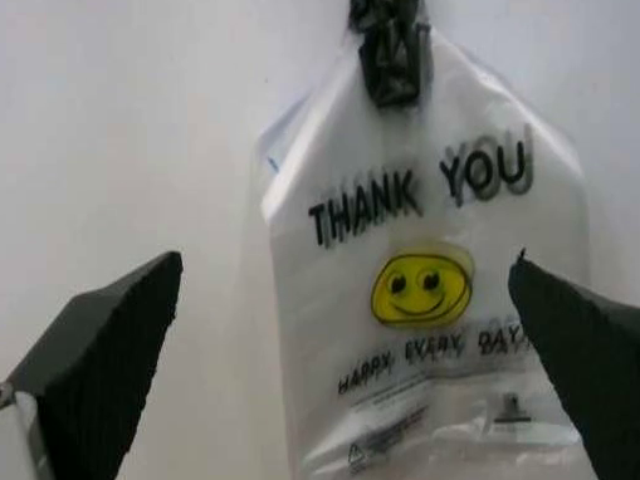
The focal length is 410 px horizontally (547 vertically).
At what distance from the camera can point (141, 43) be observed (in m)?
0.388

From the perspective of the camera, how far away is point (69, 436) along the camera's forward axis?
0.230 feet

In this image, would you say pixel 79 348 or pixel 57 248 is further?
pixel 57 248

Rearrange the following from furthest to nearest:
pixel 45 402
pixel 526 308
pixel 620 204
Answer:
1. pixel 620 204
2. pixel 526 308
3. pixel 45 402

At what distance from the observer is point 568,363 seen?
9.8cm

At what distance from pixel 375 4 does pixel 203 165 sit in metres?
0.204

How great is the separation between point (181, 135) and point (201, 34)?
0.075 meters

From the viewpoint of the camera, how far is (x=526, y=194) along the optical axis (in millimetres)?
414

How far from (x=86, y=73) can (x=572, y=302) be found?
1.381 feet

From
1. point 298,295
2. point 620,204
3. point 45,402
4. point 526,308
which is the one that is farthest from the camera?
point 620,204

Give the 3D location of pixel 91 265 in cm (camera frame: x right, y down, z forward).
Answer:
(-23.6, 2.0, 41.2)

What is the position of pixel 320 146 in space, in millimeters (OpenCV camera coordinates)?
(0, -65, 387)

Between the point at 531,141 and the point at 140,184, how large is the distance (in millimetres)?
386

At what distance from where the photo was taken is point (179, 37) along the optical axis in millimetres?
394

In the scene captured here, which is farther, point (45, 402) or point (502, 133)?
point (502, 133)

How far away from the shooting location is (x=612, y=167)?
0.506 metres

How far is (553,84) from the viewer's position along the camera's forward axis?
1.551ft

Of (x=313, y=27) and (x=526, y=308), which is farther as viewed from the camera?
(x=313, y=27)

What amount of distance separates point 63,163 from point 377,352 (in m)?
0.355

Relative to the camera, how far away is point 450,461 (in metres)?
0.480

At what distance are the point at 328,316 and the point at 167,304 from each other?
12.05 inches

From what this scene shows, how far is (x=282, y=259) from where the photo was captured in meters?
0.372

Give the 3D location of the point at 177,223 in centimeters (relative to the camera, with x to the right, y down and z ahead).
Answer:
(-14.8, -1.3, 42.2)
